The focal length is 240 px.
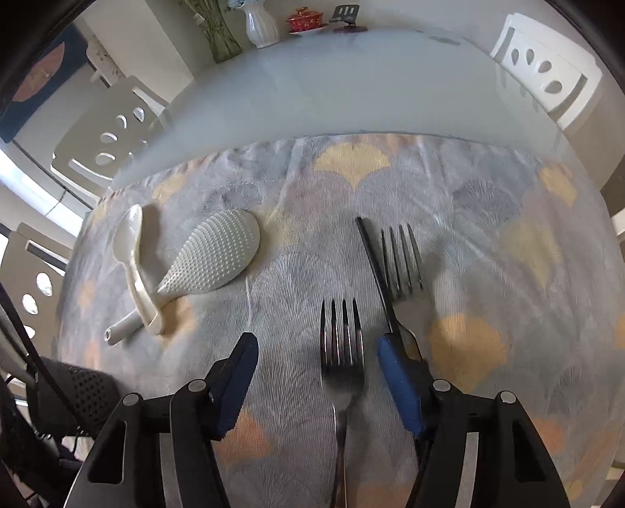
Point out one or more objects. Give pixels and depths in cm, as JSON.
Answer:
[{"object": "chopstick", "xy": [376, 273], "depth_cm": 13.3}]

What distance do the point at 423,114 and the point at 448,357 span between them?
8.60 inches

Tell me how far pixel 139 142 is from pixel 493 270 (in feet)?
2.423

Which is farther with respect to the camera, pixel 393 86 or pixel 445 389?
pixel 393 86

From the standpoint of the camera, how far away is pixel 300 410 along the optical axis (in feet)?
0.381

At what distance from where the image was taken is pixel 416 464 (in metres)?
0.091

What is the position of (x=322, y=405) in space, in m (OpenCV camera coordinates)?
(0.004, 0.068, 0.115)

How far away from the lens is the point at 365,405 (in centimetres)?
11.0

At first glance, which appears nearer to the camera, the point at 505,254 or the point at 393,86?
the point at 505,254

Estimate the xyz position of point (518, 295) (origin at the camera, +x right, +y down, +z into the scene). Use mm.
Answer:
(123, 11, 106)

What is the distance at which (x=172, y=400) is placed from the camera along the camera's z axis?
62 millimetres

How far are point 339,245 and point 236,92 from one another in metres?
0.356

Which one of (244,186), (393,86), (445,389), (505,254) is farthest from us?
(393,86)

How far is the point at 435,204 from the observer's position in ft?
0.454

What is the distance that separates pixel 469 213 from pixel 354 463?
16.6cm

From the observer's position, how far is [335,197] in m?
0.157

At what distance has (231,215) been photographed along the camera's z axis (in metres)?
0.170

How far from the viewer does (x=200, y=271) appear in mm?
160
